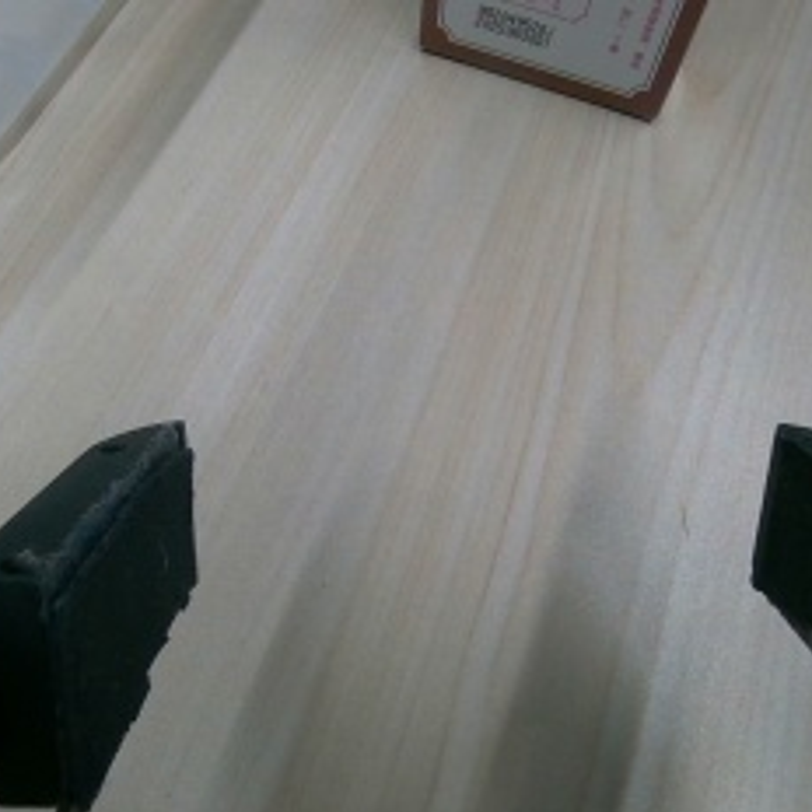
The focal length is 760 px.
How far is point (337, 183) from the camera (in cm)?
16.6
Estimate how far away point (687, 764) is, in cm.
12.1
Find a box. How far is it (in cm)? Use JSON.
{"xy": [593, 47], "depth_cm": 16.8}
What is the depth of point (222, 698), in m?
0.123
